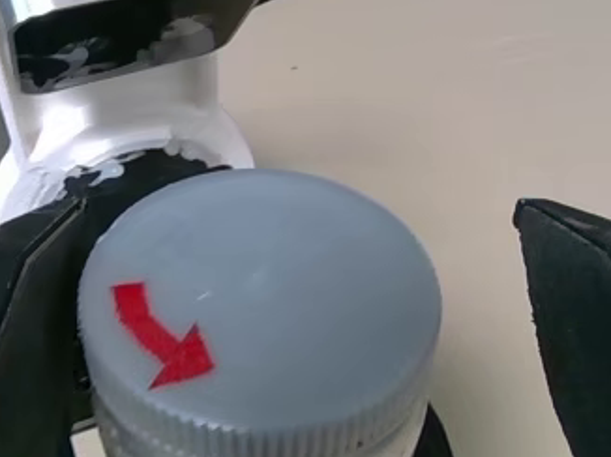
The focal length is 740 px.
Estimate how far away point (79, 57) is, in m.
0.133
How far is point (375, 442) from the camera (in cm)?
9.4
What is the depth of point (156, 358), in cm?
9.5
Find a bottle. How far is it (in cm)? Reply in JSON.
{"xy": [214, 427], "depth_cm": 8.8}
